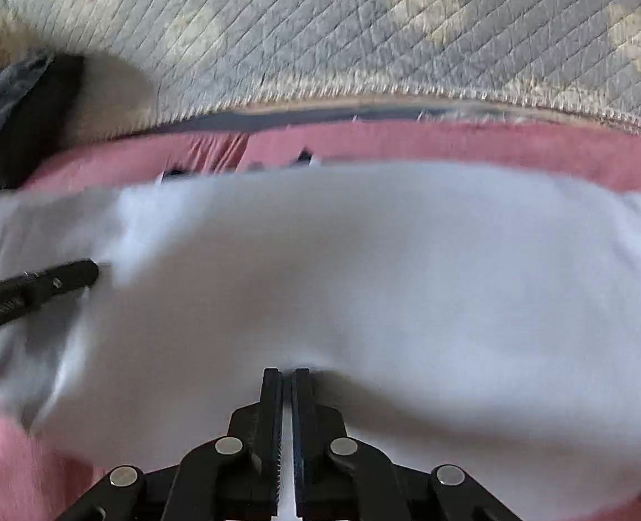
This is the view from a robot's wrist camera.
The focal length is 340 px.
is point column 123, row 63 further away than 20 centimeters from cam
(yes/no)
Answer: Yes
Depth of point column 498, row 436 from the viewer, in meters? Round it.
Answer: 0.11 meters
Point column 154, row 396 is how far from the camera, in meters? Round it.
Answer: 0.15 meters
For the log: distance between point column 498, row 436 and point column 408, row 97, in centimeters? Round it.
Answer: 33 centimeters
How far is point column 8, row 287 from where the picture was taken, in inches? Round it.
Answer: 5 inches
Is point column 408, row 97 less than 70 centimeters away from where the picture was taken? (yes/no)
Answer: Yes
